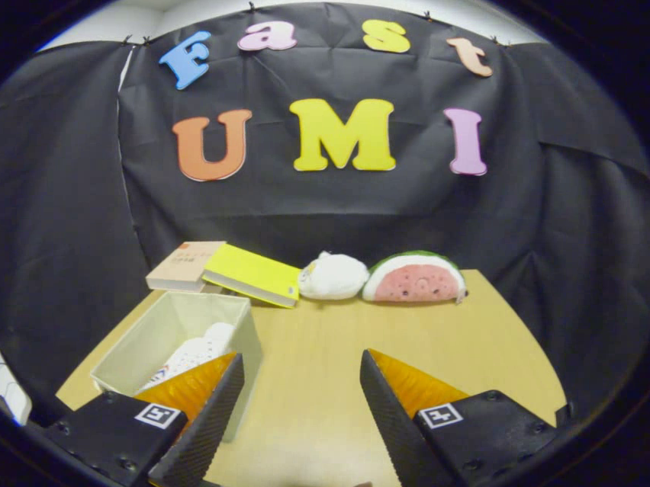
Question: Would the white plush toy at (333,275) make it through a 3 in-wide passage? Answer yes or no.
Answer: No

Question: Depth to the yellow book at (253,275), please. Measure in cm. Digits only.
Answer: 59

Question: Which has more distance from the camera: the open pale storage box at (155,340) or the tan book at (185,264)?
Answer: tan book

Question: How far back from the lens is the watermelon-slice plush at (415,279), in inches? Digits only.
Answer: 22

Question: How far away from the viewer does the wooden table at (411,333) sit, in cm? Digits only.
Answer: 47

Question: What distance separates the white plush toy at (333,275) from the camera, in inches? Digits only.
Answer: 23

